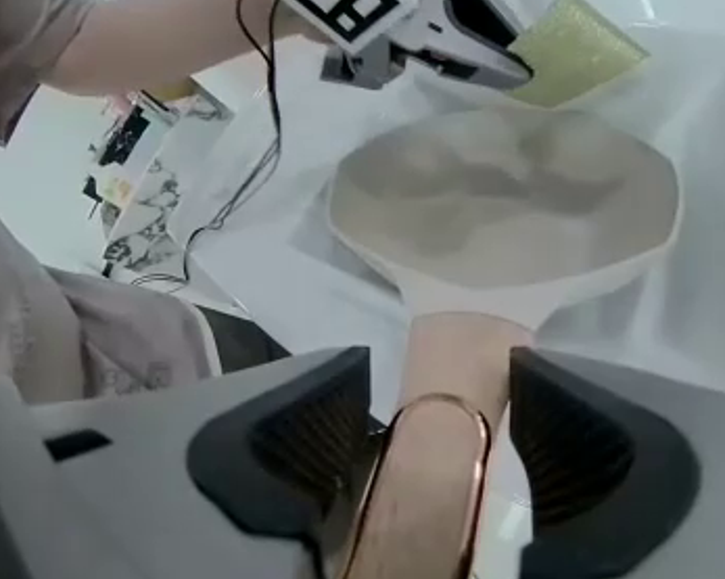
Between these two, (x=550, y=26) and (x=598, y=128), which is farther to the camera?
(x=598, y=128)

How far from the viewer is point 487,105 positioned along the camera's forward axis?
12.55 inches

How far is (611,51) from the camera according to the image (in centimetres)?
13.3

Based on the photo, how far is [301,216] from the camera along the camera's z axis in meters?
0.323

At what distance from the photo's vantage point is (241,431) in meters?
0.073

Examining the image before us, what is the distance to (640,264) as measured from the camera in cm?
12.6

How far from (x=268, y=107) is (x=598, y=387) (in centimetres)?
49.9

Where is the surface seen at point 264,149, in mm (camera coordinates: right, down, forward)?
(-138, -179, 396)

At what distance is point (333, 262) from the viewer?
0.940 ft

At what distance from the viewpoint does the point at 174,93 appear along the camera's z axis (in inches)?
31.25

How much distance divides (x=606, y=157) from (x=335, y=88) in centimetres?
35.4

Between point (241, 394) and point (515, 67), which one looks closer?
point (241, 394)

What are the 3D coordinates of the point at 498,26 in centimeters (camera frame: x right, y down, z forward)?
(10.0, -20.3, 17.3)

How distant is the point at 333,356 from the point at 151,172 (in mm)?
801

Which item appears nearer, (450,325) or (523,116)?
(450,325)

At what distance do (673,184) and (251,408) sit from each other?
10.95 inches

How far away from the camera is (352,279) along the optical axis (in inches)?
10.69

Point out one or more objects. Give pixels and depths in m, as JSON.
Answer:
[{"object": "scrubber", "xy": [575, 51], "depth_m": 0.147}]
